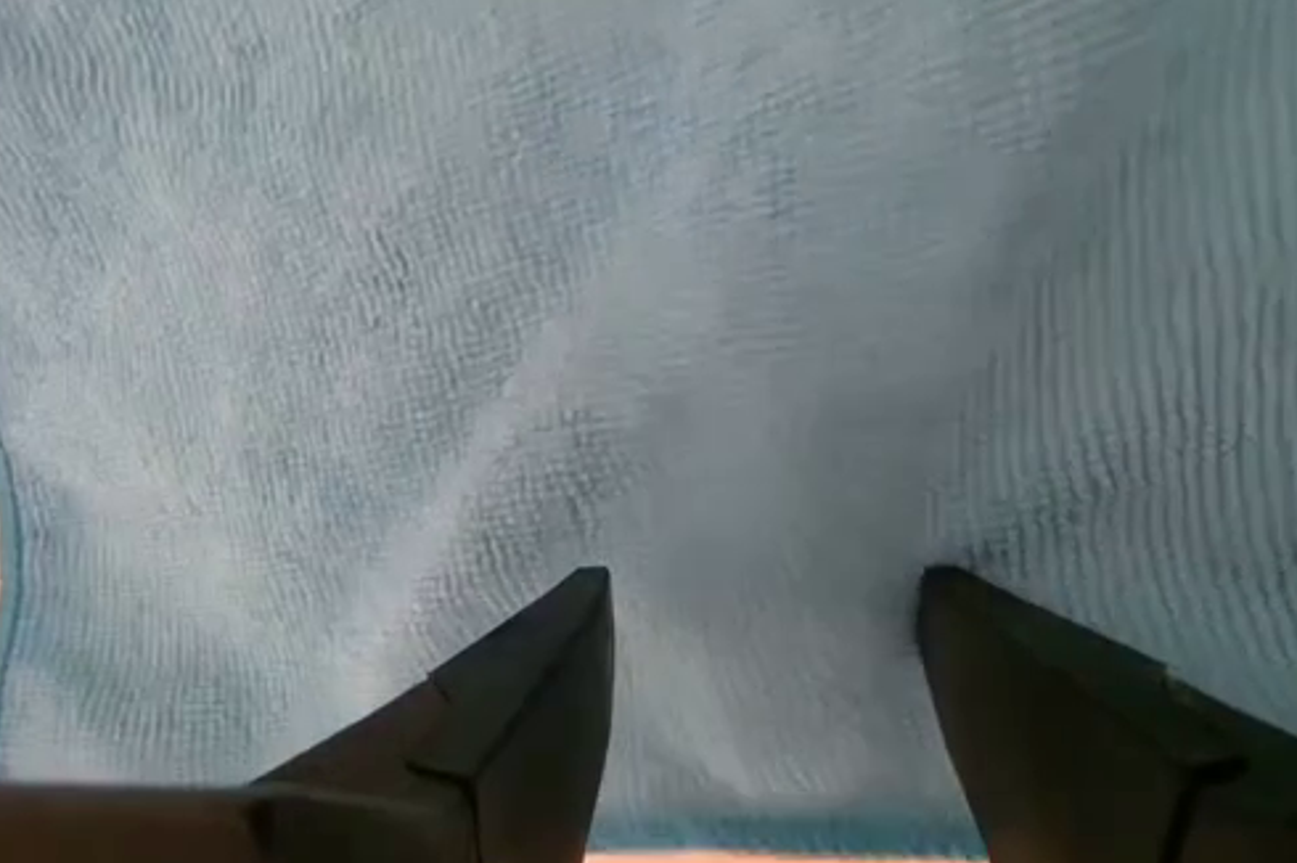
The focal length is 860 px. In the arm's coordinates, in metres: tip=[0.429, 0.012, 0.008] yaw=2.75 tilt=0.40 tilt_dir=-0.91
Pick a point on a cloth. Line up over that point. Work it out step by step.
Cloth: at (763, 295)
Where the gripper would land: (794, 602)
Error right in the image ~ -0.003 m
Error up in the image ~ 0.041 m
Image right, in the arm's axes = (cos(yaw), sin(yaw)) = (cos(2.75), sin(2.75)) = (-0.924, 0.382)
Image up, in the arm's axes = (-sin(yaw), cos(yaw)) = (-0.382, -0.924)
Move = error right * image right + error up * image up = -0.003 * (-0.924, 0.382) + 0.041 * (-0.382, -0.924) = (-0.013, -0.039) m
Target = tip + move = (0.429, 0.012) + (-0.013, -0.039) = (0.416, -0.027) m
Distance to move = sqrt((-0.013)**2 + (-0.039)**2) = 0.041 m
Already lined up (within 0.02 m)? 0.041 >= 0.02, so no
